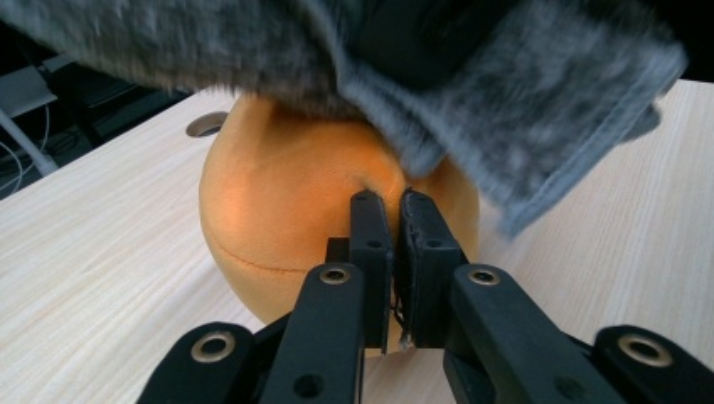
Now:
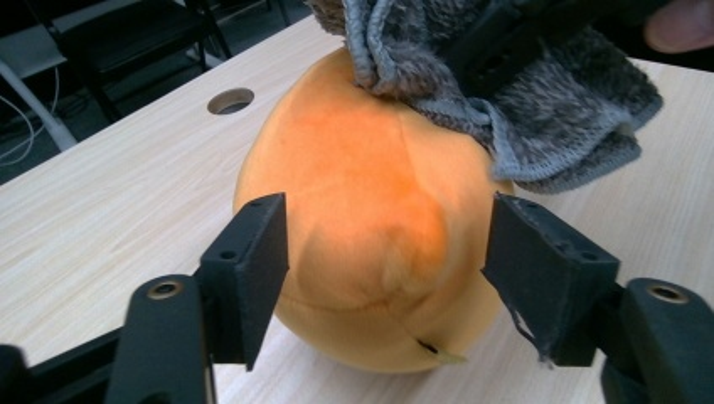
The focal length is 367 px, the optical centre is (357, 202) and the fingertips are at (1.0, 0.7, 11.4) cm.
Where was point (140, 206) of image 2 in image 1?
[114, 227]
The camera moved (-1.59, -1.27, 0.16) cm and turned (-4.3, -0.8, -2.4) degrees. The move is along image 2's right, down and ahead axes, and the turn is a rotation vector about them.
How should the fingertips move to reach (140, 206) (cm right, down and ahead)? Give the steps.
Match in image 1: (114, 227)
Lens distortion: small
Corrected for the turn = (114, 227) rotated by (4.3, 0.8, 2.4) degrees = (121, 189)
Disparity in x = 121 - 140 = -19 px
Pixels from centre = 121 - 357 = -236 px
Depth = (focal length * move right - pixels from centre * move ahead) / disparity = (367 * (-1.59) - (-236) * 0.16) / (-19) = (-583.53 - (-37.76)) / (-19) = -545.77 / (-19) = 28.7 cm
Right of the camera = (x - centre x) * depth / focal length = (140 - 357) * 28.7 / 367 = -17.0 cm
Down from the camera = (y - centre y) * depth / focal length = (206 - 202) * 28.7 / 367 = 0.3 cm
From the fingertips = (right, down, depth) - fingertips = (-17.0, 0.3, 28.7) - (1.0, 0.7, 11.4) = (-18.0, -0.4, 17.3) cm
If I closed now, would that point be between the fingertips? no
